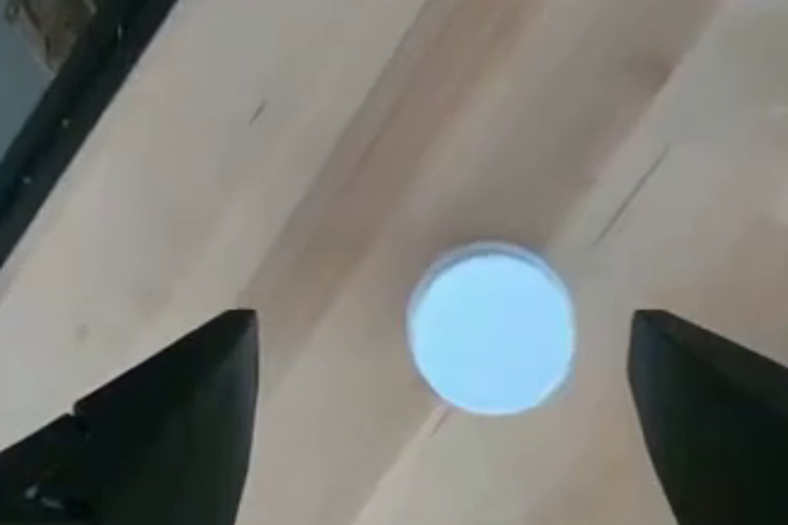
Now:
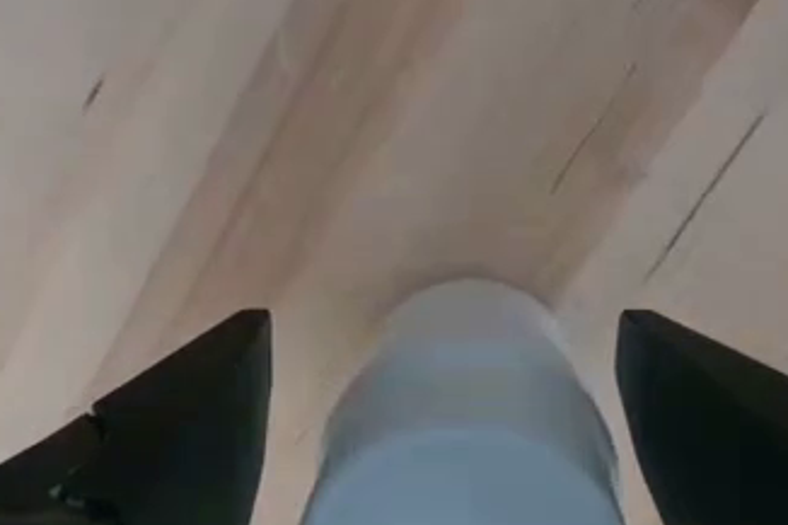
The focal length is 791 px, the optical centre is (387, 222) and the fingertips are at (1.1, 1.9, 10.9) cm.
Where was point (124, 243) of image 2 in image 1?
[270, 204]
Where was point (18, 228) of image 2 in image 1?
[200, 193]
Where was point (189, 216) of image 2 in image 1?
[314, 190]
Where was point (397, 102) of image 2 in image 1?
[449, 130]
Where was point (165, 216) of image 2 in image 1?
[298, 190]
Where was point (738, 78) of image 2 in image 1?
[653, 127]
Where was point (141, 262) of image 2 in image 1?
[280, 217]
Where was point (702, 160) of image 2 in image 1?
[631, 173]
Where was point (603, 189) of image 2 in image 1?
[572, 187]
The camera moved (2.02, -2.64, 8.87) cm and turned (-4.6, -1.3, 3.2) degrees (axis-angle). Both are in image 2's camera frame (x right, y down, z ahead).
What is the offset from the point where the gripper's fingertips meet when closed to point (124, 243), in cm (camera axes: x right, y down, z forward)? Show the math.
Match in image 1: (270, 204)
Lens distortion: small
With the camera's turn undone = (270, 204) rotated by (4.6, 1.3, -3.2) degrees = (285, 146)
Parallax in x = 285 - 124 = 161 px
Pixels from centre = 285 - 387 = -102 px
Depth = (focal length * move right - pixels from centre * move ahead) / parallax = (791 * 2.02 - (-102) * 8.87) / 161 = (1597.82 - (-904.74)) / 161 = 2502.56 / 161 = 15.5 cm
Right of the camera = (x - centre x) * depth / focal length = (124 - 387) * 15.5 / 791 = -5.2 cm
Down from the camera = (y - centre y) * depth / focal length = (243 - 222) * 15.5 / 791 = 0.4 cm
From the fingertips = (right, down, depth) - fingertips = (-5.2, 0.4, 15.5) - (1.1, 1.9, 10.9) = (-6.3, -1.5, 4.6) cm
Would the fingertips close on that exact spot? no
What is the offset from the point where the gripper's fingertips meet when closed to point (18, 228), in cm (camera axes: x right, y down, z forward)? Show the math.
Match in image 1: (200, 193)
Lens distortion: small
With the camera's turn undone = (200, 193) rotated by (4.6, 1.3, -3.2) degrees = (215, 139)
Parallax in x = 215 - 18 = 197 px
Pixels from centre = 215 - 387 = -172 px
Depth = (focal length * move right - pixels from centre * move ahead) / parallax = (791 * 2.02 - (-172) * 8.87) / 197 = (1597.82 - (-1525.64)) / 197 = 3123.46 / 197 = 15.9 cm
Right of the camera = (x - centre x) * depth / focal length = (18 - 387) * 15.9 / 791 = -7.4 cm
Down from the camera = (y - centre y) * depth / focal length = (228 - 222) * 15.9 / 791 = 0.1 cm
From the fingertips = (right, down, depth) - fingertips = (-7.4, 0.1, 15.9) - (1.1, 1.9, 10.9) = (-8.5, -1.8, 5.0) cm
Would the fingertips close on that exact spot? no
